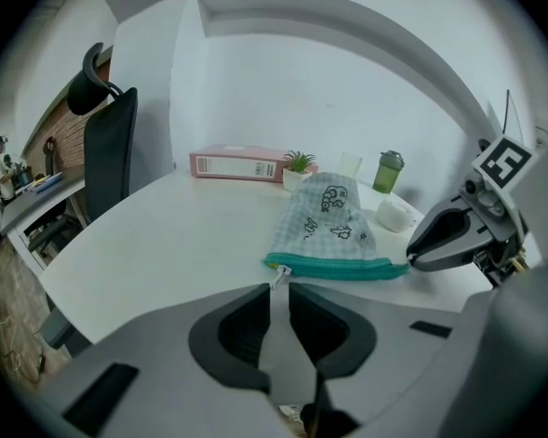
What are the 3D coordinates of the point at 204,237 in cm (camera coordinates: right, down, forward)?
(-8.5, 2.3, 16.1)

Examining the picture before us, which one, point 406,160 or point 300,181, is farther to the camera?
point 406,160

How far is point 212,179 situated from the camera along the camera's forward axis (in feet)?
1.086

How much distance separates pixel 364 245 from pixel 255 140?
2.006ft

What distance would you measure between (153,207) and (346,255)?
289mm

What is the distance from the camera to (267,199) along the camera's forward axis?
0.870ft

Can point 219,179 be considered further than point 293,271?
Yes

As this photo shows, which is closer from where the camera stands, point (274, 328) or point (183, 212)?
point (274, 328)

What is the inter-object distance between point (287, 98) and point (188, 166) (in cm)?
47.8

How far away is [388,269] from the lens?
0.371ft

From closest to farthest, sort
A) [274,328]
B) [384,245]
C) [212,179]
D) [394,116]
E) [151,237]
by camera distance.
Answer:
[274,328]
[151,237]
[384,245]
[212,179]
[394,116]

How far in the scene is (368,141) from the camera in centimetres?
54.1

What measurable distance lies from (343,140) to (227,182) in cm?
56.3

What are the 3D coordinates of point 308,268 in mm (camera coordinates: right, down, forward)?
(30, 44, 119)

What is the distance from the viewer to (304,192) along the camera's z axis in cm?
20.0

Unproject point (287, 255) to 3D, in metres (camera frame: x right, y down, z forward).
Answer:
(0.013, 0.033, 0.126)

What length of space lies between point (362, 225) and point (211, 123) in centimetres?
70.3

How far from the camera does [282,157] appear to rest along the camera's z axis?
0.341m

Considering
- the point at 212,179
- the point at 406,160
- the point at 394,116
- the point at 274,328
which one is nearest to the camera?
the point at 274,328

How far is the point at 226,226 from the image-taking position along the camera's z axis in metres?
0.184

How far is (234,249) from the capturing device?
5.96 inches

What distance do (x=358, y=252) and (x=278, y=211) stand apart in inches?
5.44

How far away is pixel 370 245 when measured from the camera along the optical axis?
0.472ft
